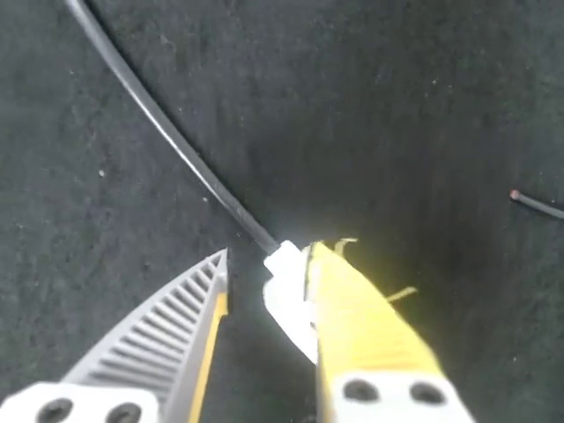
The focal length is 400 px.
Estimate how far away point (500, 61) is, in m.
0.128
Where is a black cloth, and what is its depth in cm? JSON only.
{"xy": [423, 107], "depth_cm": 12.8}
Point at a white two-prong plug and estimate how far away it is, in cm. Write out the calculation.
Position in the image: (287, 300)
Edge pixels: (283, 241), (291, 341)
Size in the image = √((291 - 283)² + (341 - 241)²) = 100 px
True size ≈ 3.6 cm
Distance = focal length × true size / size in the image = 400 × 3.6 / 100 = 14.4 cm
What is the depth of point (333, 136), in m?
0.127
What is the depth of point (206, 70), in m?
0.118
